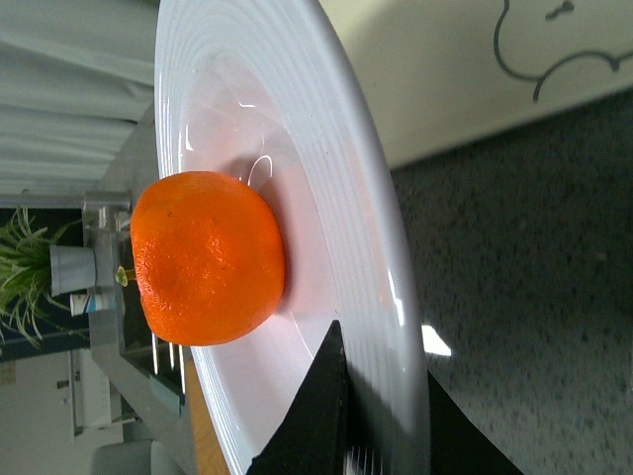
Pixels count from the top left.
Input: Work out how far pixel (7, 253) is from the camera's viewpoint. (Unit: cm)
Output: Looks like 114.9 cm.
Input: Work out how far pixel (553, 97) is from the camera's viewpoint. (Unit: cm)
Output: The camera is 16.5 cm from pixel (553, 97).
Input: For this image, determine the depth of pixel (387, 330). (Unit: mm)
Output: Estimated at 64 mm.
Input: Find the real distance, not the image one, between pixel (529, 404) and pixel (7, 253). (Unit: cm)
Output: Around 139.9 cm.
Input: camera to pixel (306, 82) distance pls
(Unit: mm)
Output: About 72 mm from the camera.
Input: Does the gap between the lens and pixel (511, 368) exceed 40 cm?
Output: No.
